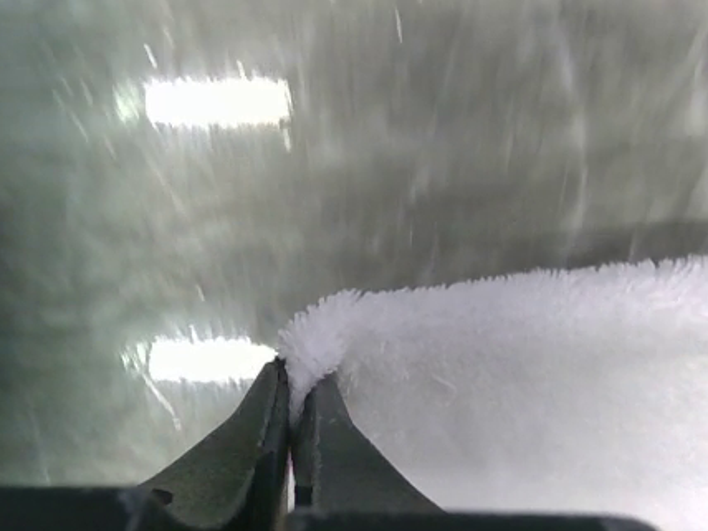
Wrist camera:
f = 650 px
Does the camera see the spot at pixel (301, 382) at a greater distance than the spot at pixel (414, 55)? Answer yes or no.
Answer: No
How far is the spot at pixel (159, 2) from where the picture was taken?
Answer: 0.169 m
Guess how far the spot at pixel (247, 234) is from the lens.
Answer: 0.183 m
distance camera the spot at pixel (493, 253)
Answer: 0.187 m
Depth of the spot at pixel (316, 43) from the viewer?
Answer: 0.172 m
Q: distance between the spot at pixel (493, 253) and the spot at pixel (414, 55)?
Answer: 0.058 m
